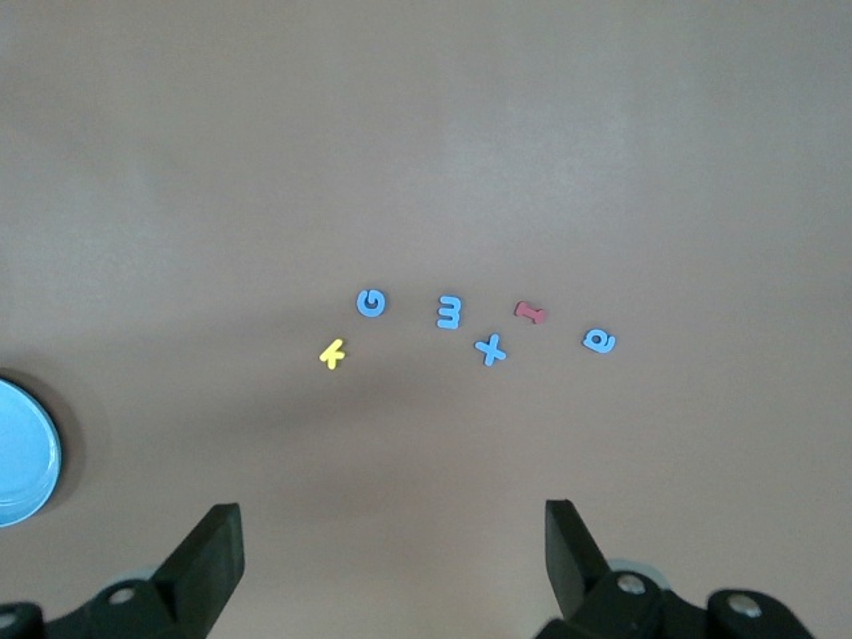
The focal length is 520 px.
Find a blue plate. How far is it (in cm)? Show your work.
Pixel: (31, 451)
Edges: (30, 396), (30, 515)
Span in pixels = 515 - 396 = 119 px
Real span ~ 15.0 cm
Depth = focal length * real span / span in pixels = 520 * 15.0 / 119 = 65.5 cm
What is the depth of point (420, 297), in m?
0.598
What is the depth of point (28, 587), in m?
0.682
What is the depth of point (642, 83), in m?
0.543
